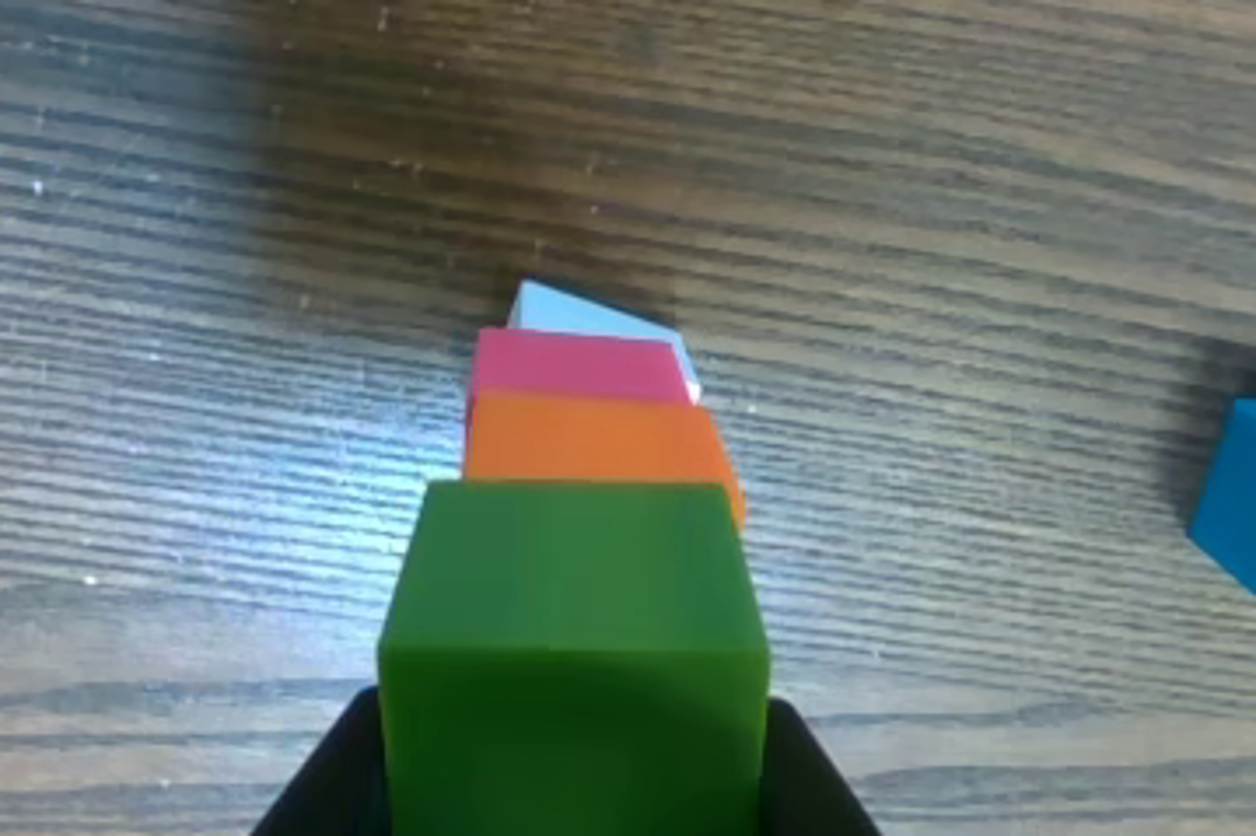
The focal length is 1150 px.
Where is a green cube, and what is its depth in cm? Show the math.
Position in the image: (575, 666)
Edges: (383, 713), (764, 713)
Apparent size = 764 - 383 = 381 px
True size ≈ 2.5 cm
Distance from the camera = focal length * true size / apparent size = 1150 * 2.5 / 381 = 7.5 cm
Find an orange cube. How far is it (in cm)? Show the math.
Position in the image: (544, 435)
Edges: (470, 423), (729, 466)
Apparent size = sqrt((729 - 470)^2 + (466 - 423)^2) = 263 px
True size ≈ 2.6 cm
Distance from the camera = focal length * true size / apparent size = 1150 * 2.6 / 263 = 11.4 cm
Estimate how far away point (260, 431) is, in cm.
18.3
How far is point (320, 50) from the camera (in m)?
0.163
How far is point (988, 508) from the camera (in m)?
0.190
